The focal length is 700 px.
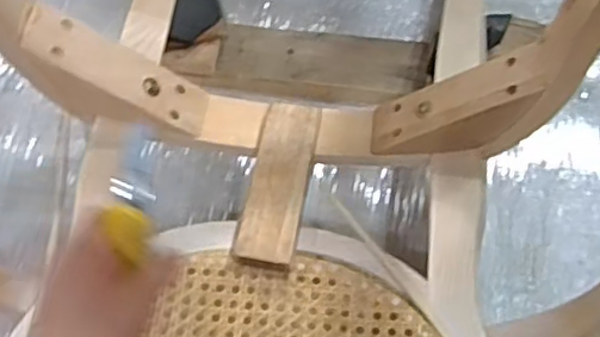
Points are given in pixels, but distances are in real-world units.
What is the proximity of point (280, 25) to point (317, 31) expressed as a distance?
2.09 inches

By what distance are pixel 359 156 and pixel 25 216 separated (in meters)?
0.388

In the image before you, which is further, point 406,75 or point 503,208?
point 406,75

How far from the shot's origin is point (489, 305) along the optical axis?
716 millimetres

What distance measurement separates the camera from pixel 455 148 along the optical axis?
64.0 cm

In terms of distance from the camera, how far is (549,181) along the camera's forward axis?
0.778 meters

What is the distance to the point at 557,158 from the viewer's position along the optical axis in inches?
31.91

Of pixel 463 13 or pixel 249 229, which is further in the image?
pixel 463 13

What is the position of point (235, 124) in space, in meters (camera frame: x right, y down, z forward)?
(-0.064, -0.044, 0.708)

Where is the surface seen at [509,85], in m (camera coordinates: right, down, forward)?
(0.176, -0.070, 0.584)

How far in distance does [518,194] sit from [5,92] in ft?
2.053

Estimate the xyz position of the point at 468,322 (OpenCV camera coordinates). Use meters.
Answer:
(0.141, 0.129, 0.584)

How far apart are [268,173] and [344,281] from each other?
0.397ft

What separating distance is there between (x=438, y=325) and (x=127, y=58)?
37.1cm

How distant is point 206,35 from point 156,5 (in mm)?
94

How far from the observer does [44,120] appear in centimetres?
85.8

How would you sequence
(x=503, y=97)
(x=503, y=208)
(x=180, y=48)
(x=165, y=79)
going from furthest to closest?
(x=180, y=48), (x=503, y=208), (x=165, y=79), (x=503, y=97)

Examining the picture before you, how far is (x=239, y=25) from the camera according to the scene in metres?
0.878

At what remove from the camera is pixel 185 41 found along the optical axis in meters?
0.833

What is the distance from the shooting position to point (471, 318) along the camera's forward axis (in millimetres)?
584

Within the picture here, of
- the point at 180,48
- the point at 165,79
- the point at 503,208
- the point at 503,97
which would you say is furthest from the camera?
the point at 180,48

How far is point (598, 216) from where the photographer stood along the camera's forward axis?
2.475ft

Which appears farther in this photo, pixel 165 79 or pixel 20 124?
pixel 20 124
